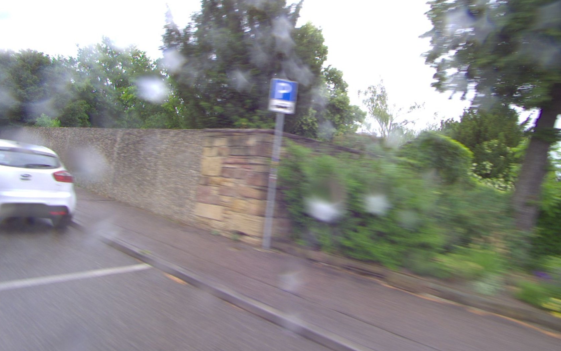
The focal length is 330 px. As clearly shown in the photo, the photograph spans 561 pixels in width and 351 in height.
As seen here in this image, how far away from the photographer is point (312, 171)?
17.8 ft

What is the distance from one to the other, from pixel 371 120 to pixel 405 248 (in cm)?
3999

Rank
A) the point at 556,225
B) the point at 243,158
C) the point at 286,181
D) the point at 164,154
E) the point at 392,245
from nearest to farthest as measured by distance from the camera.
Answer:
the point at 392,245, the point at 286,181, the point at 243,158, the point at 164,154, the point at 556,225

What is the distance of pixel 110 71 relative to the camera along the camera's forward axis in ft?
128

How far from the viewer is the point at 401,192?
18.2ft

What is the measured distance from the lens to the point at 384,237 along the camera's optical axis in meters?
5.47

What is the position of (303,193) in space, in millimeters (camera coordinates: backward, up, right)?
(-5961, -307, 425)

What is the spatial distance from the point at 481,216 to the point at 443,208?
3.67ft

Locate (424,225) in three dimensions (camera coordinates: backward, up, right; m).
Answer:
(-5.60, -0.83, 2.51)

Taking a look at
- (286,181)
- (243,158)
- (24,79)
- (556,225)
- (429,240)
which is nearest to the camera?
(429,240)

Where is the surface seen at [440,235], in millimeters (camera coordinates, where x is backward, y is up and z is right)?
(-5959, -1078, 2970)

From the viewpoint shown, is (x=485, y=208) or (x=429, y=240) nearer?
(x=429, y=240)

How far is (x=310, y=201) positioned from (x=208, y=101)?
17.4 ft

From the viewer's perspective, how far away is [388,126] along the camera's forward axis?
136ft

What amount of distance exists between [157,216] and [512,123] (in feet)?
28.0

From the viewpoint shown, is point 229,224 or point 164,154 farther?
point 164,154

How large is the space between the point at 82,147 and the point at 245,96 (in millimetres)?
7974

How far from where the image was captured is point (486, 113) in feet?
22.9

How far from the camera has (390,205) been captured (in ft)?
17.6

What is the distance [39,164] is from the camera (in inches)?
237

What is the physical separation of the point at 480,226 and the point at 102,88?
38232 millimetres

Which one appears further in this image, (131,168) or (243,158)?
(131,168)

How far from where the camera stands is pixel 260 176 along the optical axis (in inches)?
247
